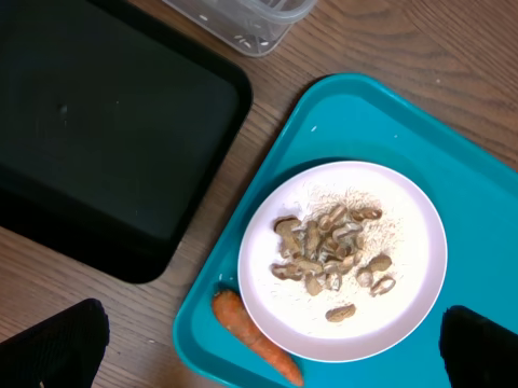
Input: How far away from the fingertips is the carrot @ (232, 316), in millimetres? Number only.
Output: 215
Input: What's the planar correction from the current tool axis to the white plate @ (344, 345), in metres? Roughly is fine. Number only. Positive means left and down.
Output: (-0.07, 0.20)
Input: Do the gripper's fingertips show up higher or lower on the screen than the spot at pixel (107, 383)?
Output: Higher.
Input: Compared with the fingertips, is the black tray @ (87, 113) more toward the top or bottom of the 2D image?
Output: Top.
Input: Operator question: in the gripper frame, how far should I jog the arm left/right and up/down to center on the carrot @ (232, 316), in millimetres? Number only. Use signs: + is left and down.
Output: (35, 150)
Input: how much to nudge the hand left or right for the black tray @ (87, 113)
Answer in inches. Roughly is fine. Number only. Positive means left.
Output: 6
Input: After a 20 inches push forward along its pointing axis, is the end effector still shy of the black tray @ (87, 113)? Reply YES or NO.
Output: NO.
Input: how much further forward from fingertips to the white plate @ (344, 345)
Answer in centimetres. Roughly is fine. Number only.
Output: 16
